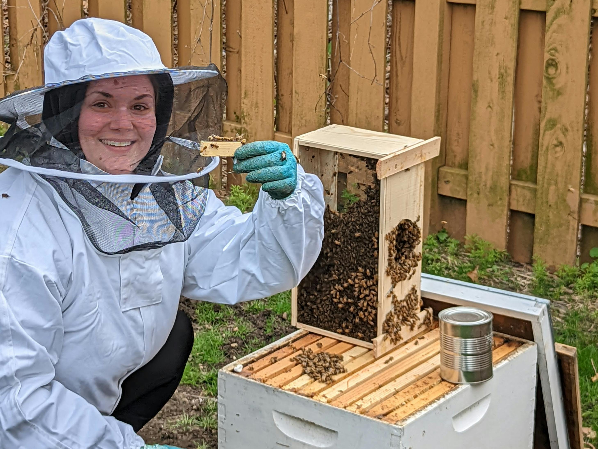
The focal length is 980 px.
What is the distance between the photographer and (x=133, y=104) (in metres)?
2.52

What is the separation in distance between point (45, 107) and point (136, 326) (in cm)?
62

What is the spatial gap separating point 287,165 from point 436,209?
7.54 ft

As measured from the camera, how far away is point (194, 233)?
114 inches

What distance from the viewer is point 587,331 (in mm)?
4073

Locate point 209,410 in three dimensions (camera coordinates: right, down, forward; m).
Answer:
(-0.34, 0.71, 3.73)

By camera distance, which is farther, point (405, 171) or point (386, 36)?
point (386, 36)

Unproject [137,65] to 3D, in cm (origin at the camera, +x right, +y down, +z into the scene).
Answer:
(-39, -39, 239)

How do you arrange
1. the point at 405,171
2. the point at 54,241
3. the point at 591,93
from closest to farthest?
the point at 54,241, the point at 405,171, the point at 591,93

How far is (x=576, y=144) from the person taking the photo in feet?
13.9

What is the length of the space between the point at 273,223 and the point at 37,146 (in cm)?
65

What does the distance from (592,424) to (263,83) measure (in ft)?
8.03

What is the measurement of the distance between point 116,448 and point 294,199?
0.79 meters

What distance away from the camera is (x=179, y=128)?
267 cm

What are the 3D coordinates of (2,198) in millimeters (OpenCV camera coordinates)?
(-737, -64, 2424)

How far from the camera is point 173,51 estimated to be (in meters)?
5.43

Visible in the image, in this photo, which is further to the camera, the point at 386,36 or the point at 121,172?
the point at 386,36

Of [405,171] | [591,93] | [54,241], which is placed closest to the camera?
[54,241]

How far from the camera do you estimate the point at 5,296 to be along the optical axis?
2258 millimetres

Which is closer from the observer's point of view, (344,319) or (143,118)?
(143,118)

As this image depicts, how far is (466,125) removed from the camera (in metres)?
4.57

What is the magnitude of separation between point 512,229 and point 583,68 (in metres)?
0.84

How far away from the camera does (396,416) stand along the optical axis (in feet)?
8.34
